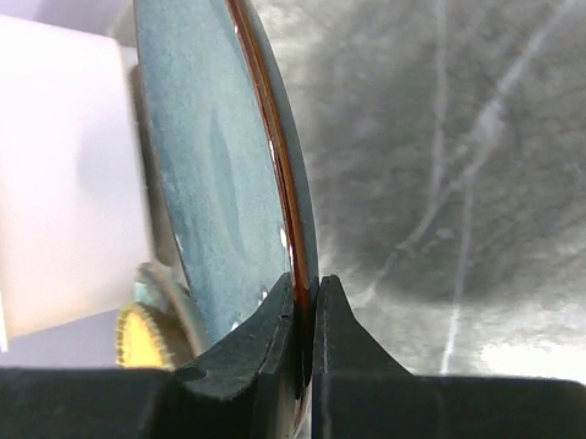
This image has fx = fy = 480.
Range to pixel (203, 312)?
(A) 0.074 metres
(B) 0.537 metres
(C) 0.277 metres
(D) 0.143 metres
C
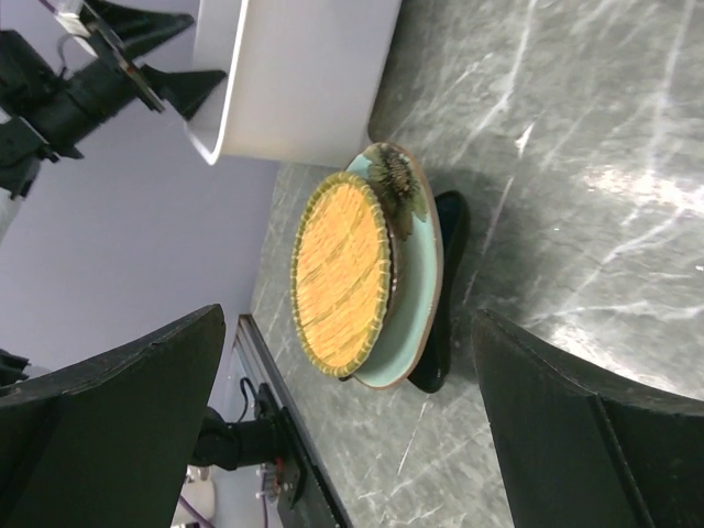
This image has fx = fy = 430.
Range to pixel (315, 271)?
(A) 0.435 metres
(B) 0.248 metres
A
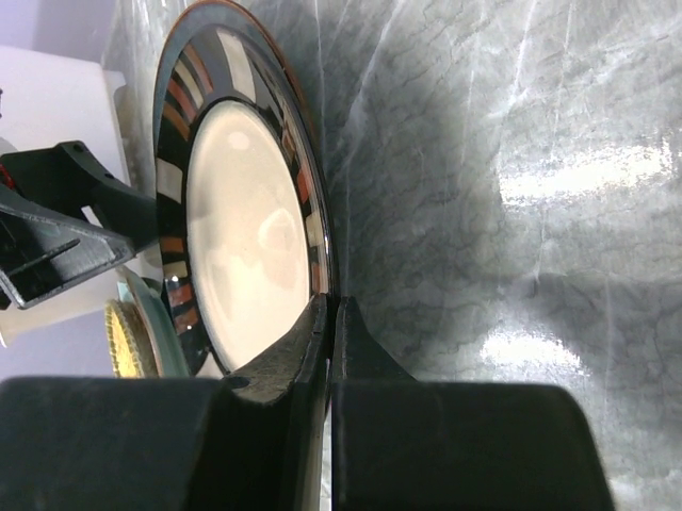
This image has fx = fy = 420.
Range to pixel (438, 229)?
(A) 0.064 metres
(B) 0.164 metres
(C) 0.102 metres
B
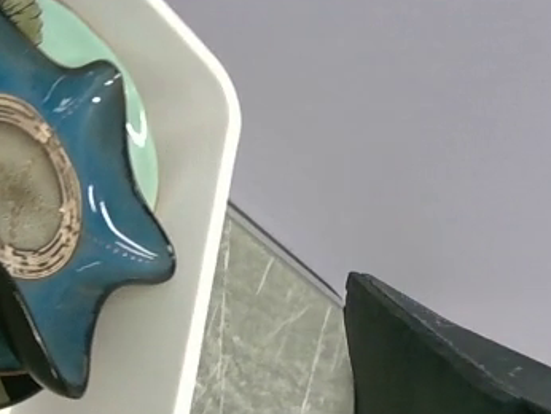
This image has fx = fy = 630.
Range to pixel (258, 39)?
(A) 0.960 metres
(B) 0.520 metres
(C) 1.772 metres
B
